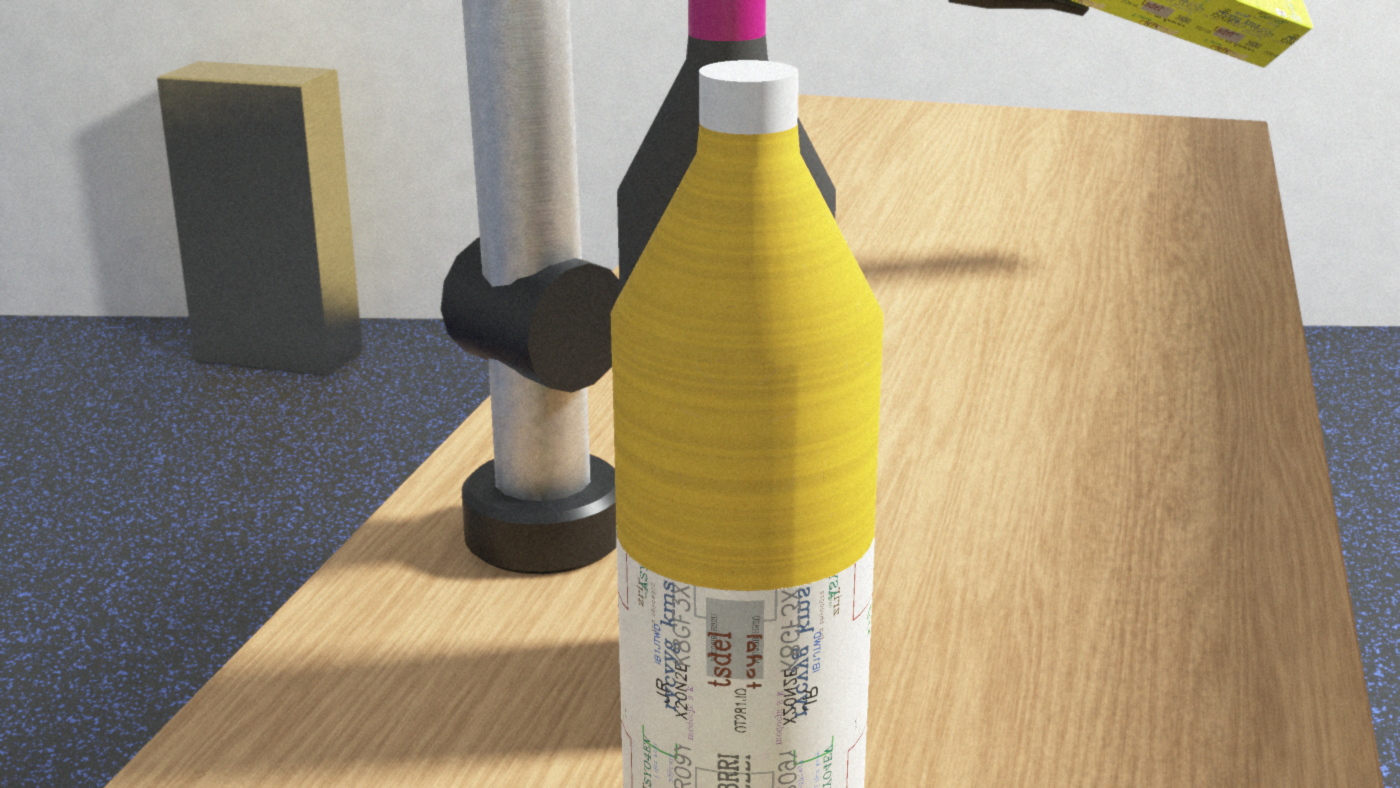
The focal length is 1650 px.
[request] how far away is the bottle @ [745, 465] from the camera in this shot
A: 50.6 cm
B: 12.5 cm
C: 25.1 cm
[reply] A
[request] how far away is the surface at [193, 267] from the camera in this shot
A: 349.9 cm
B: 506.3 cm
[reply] A
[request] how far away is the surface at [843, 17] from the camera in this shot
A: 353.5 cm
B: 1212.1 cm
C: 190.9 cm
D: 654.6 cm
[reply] A
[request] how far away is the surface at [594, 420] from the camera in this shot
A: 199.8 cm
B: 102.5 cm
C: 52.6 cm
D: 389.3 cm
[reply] B
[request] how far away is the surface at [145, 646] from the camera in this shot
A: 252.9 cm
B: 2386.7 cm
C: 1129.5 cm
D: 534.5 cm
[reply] A
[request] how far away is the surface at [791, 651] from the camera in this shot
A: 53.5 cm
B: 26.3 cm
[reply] A
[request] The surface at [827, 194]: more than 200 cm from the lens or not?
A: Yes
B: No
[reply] B
